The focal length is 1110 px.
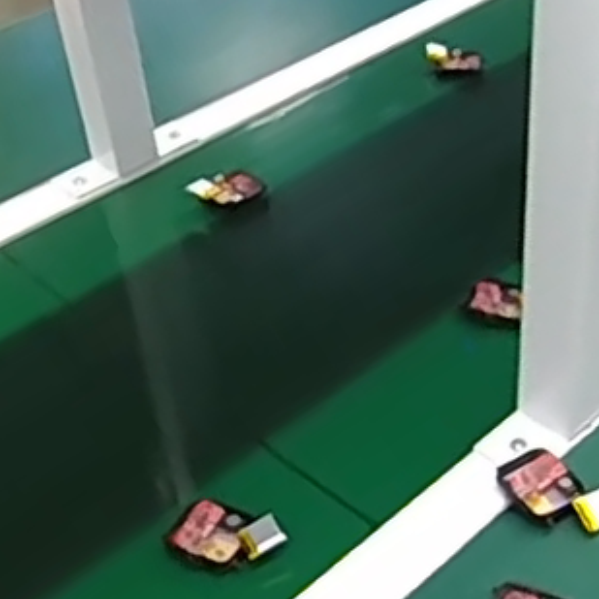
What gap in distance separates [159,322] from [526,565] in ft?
1.625

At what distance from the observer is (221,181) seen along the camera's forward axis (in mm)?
845

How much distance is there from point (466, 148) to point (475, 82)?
6.3 centimetres

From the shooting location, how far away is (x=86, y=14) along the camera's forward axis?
802 millimetres

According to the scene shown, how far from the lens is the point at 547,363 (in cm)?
60.1

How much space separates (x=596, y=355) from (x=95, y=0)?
437 millimetres

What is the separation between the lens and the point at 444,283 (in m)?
1.050

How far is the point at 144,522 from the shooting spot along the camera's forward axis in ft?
4.346

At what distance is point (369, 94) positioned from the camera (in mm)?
1003

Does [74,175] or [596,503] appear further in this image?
[74,175]

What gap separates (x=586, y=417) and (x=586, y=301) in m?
0.081

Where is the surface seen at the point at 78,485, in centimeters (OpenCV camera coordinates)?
(-25.2, 21.4, 129.9)

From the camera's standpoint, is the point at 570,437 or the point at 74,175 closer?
the point at 570,437

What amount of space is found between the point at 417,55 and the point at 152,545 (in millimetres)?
541

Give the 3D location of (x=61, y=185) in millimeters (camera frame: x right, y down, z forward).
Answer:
(-183, -88, 882)

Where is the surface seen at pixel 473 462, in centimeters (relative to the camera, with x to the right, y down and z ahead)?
(9.7, 9.1, 60.9)

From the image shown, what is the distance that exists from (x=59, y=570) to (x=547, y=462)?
0.834 meters

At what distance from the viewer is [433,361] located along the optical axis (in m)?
0.693

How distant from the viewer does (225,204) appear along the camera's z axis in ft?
2.737

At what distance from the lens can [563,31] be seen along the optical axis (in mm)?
487
